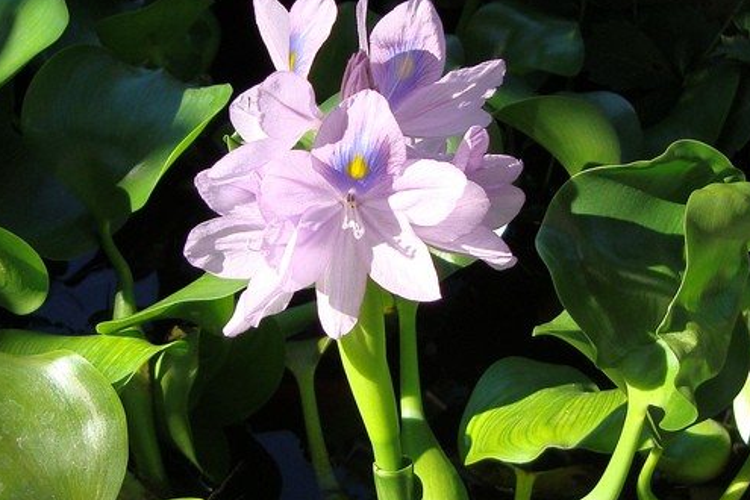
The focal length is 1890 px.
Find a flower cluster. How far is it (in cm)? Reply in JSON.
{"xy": [356, 170], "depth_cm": 52.6}
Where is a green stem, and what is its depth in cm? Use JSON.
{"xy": [390, 476], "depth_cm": 61.4}
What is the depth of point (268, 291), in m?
0.537
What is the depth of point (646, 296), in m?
0.641
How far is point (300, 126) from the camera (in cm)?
53.1
